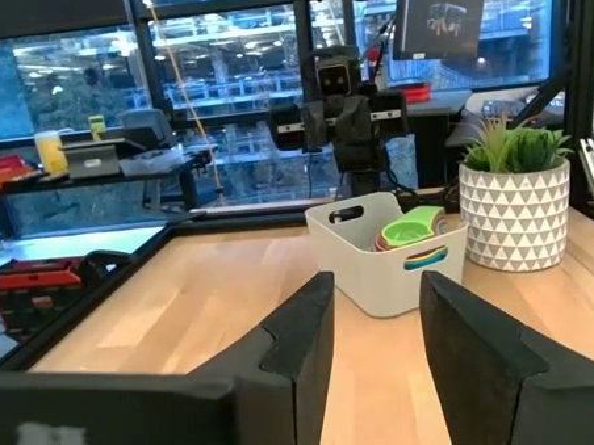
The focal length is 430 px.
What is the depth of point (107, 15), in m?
3.123
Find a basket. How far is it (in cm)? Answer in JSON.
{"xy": [377, 281], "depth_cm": 44.4}
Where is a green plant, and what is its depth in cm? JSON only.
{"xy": [521, 150], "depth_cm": 50.5}
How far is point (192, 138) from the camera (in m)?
3.445
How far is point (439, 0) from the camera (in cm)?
108.9
